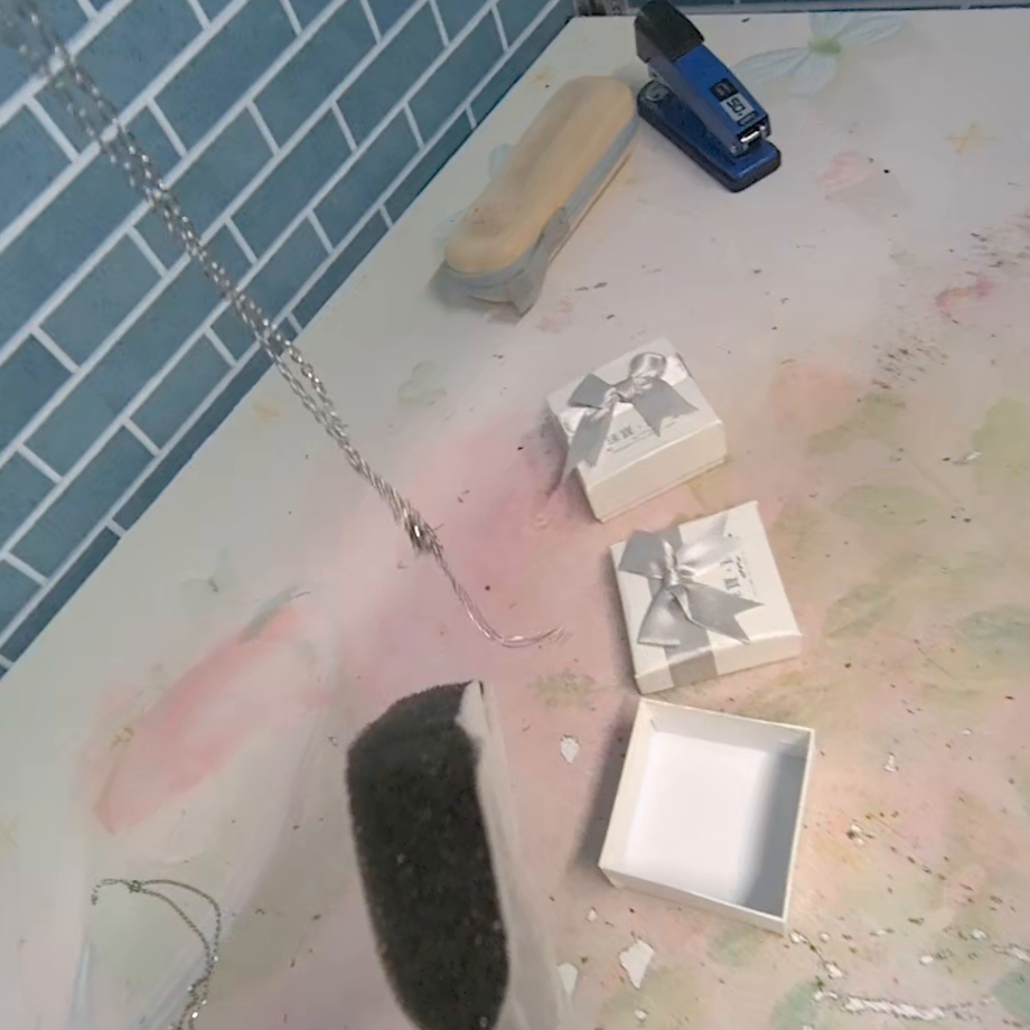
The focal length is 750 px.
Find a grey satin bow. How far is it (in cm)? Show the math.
Pixel: (689, 610)
Edge pixels: (683, 544), (700, 648)
Apparent size = sqrt((700 - 683)^2 + (648 - 544)^2) = 105 px
Real size ≈ 5.1 cm
Distance = focal length * real size / apparent size = 750 * 5.1 / 105 = 36.4 cm
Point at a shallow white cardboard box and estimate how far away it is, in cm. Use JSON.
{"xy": [644, 466], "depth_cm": 38.8}
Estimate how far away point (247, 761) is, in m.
0.422
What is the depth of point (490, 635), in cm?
40.5
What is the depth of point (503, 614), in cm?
40.9
